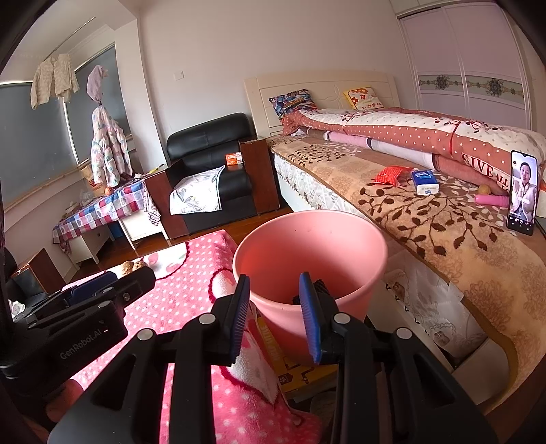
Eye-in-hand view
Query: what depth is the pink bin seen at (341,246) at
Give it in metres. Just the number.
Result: 0.383
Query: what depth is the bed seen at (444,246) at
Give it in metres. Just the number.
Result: 0.256
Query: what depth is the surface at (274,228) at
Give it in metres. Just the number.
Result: 0.384
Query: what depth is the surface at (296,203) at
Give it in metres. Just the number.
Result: 1.173
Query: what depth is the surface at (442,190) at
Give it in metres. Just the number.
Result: 0.356
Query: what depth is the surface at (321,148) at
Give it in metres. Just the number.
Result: 0.919
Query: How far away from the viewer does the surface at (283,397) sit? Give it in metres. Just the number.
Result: 0.220
